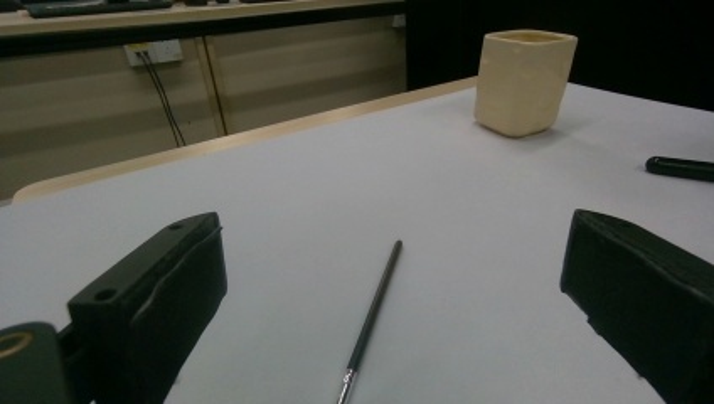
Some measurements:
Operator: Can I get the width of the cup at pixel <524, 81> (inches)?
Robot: 3.8
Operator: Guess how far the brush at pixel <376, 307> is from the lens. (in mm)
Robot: 226
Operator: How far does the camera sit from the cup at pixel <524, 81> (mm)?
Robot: 400
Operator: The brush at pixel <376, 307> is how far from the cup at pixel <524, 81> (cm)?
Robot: 31.4
